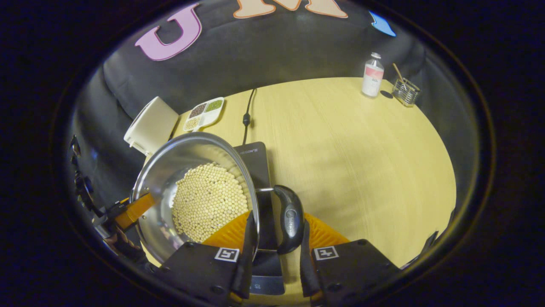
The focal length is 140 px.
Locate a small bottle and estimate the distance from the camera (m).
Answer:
(372,74), 0.243 m

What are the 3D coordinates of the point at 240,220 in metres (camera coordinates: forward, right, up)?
(0.118, -0.031, -0.069)

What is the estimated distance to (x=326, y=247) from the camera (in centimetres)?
6.4

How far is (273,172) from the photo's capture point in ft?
0.891

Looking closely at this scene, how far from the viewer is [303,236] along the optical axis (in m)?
0.090

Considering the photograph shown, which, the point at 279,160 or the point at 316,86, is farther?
the point at 316,86

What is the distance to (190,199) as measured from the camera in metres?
0.200

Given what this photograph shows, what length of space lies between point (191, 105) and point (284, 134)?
421 mm

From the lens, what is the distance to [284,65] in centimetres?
36.8

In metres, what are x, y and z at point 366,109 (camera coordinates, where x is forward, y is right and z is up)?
(0.308, 0.271, 0.157)

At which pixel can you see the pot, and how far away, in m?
(179, 157), 0.202 m

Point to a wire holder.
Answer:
[404, 91]

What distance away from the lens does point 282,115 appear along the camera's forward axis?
1.149 feet

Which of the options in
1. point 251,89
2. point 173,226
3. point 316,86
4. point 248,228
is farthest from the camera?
point 251,89

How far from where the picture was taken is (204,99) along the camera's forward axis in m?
0.443

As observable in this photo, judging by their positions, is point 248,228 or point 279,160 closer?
point 248,228

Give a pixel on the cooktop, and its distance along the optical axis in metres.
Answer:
(254, 157), 0.227 metres

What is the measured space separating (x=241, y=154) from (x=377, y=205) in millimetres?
275

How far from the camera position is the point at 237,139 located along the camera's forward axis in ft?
1.089

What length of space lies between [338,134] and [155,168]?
0.391 meters

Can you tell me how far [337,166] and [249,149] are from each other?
172 mm
